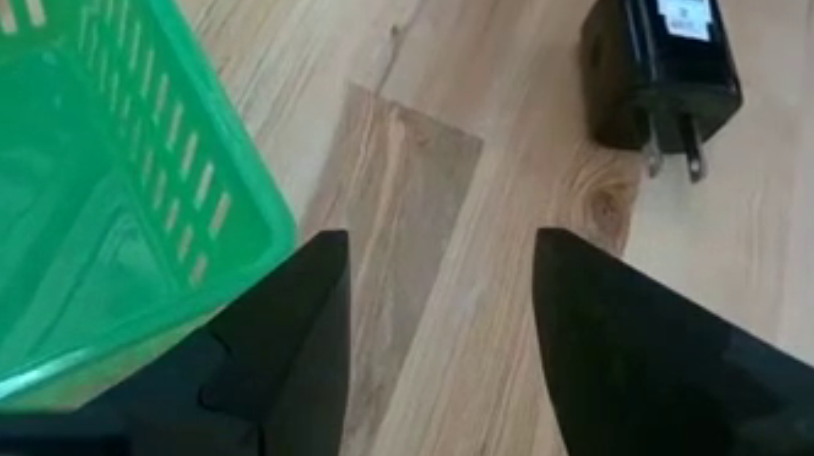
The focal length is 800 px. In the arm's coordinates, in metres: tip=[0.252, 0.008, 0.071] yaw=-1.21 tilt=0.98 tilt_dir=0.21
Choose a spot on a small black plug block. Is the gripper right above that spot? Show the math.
Small black plug block: pixel (658, 72)
Going straight down, the gripper lands at: (349, 418)
Offset right in the image ≈ 0.070 m
Offset up in the image ≈ 0.080 m
Image right, in the arm's axes = (cos(yaw), sin(yaw)) = (cos(-1.21), sin(-1.21)) = (0.353, -0.936)
Image up, in the arm's axes = (-sin(yaw), cos(yaw)) = (0.936, 0.353)
Move = offset right · image right + offset up · image up = 0.070 · (0.353, -0.936) + 0.080 · (0.936, 0.353) = (0.100, -0.037) m
Target = tip + move = (0.252, 0.008) + (0.100, -0.037) = (0.352, -0.029) m
Distance to move = √(0.100² + (-0.037)²) = 0.107 m
Lined up (within 0.02 m)? 0.107 ≥ 0.02, so no
